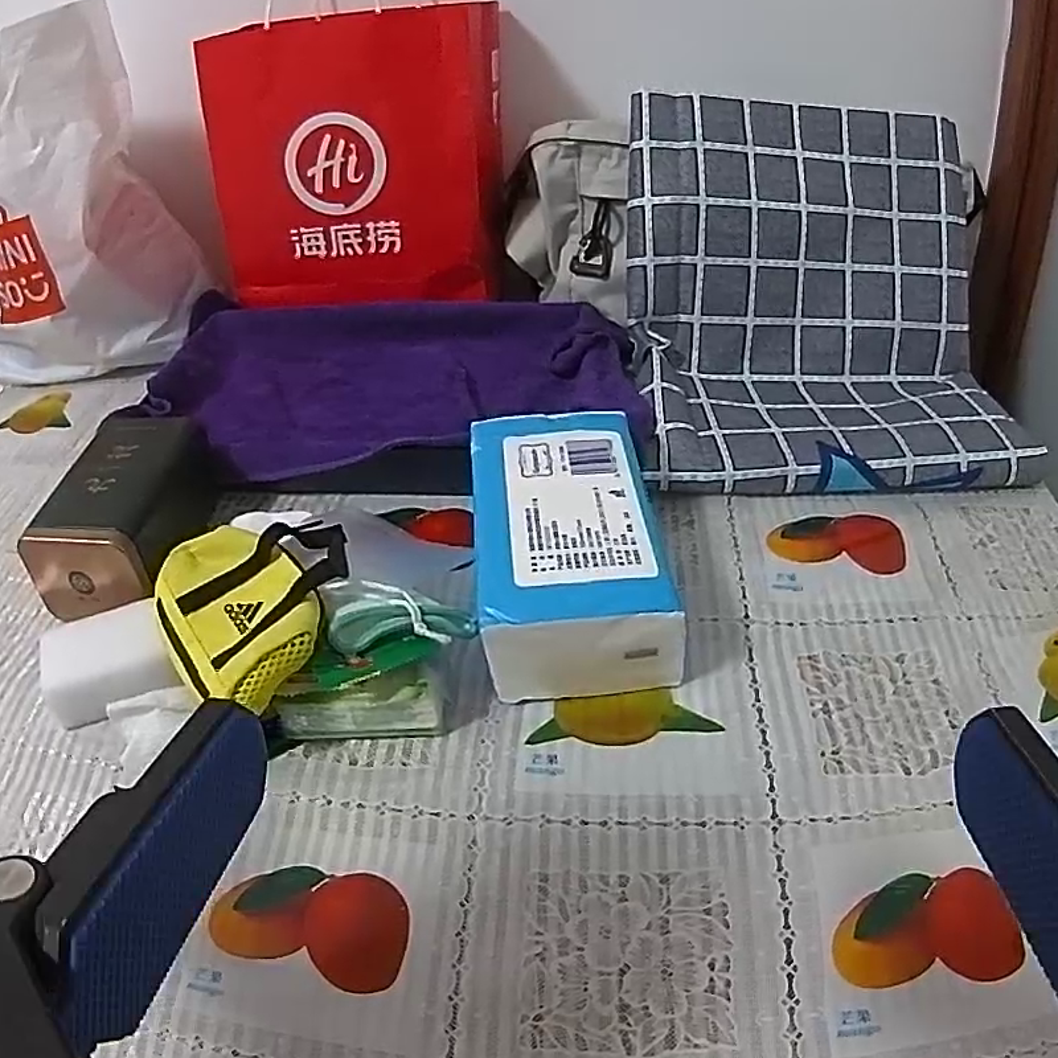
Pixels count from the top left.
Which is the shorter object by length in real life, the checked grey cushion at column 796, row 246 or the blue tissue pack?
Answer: The blue tissue pack
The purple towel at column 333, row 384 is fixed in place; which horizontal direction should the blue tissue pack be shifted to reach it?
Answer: Left
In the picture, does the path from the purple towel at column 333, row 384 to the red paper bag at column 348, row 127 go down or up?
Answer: Up
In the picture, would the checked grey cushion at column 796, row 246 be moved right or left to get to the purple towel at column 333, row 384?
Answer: Left
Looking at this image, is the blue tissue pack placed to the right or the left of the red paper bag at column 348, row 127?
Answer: Right
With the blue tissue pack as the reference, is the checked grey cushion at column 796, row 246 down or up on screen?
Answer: Up
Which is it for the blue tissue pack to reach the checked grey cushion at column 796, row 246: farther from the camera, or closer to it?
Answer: Farther
